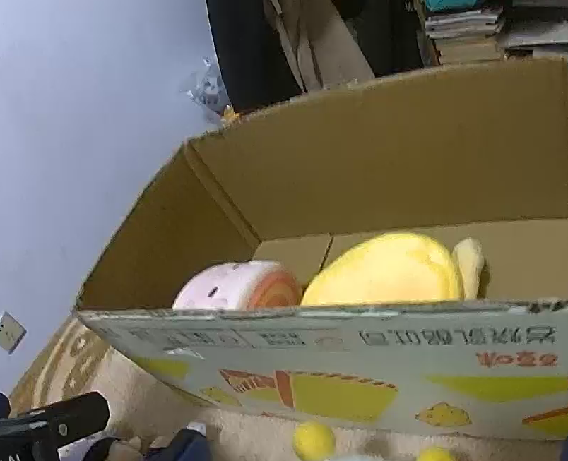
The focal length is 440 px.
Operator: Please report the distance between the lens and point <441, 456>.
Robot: 141 millimetres.
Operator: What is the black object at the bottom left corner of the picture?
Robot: A gripper finger
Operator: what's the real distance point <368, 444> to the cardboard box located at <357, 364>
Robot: 79 millimetres.
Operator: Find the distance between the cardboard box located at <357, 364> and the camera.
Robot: 143 millimetres.
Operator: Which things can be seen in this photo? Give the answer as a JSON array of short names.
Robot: ["cardboard box", "yellow plush toy", "pink plush toy", "yellow balls", "black gripper part", "wall outlet", "patterned carpet", "hanging clothes", "stacked books or papers", "clear plastic bag"]
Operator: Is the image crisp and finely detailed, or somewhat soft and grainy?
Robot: Somewhat soft and grainy
